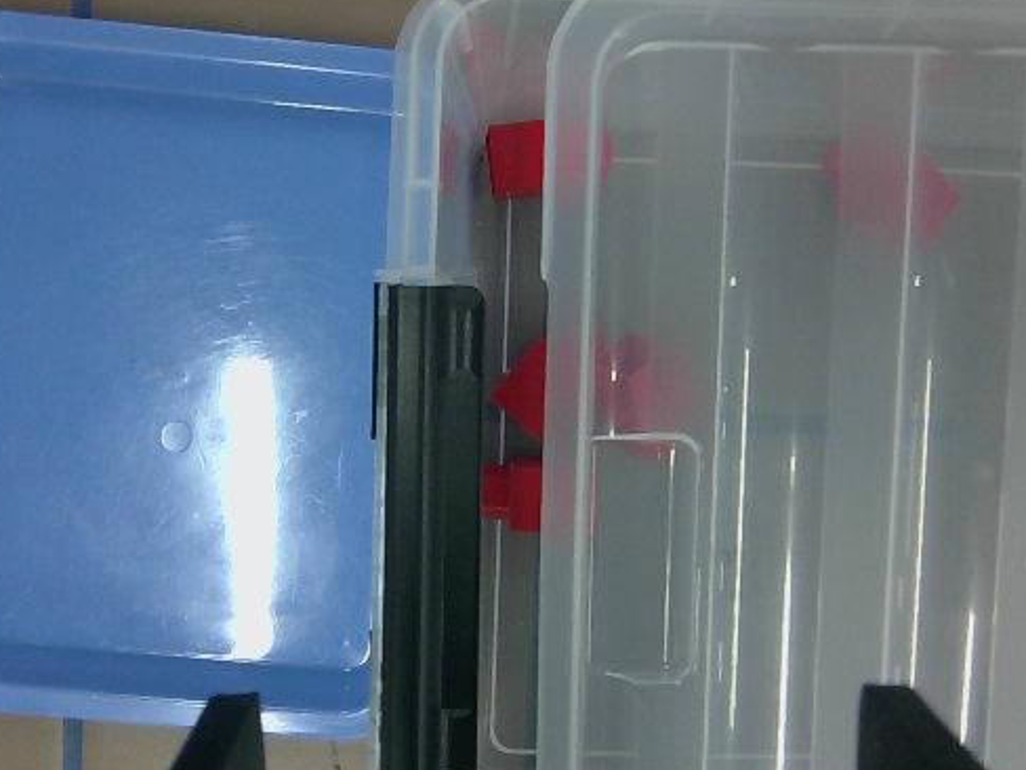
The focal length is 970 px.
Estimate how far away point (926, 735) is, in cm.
12.6
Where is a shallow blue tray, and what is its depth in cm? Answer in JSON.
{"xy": [139, 245], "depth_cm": 48.4}
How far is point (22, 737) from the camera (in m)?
0.50
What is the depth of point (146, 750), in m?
0.50
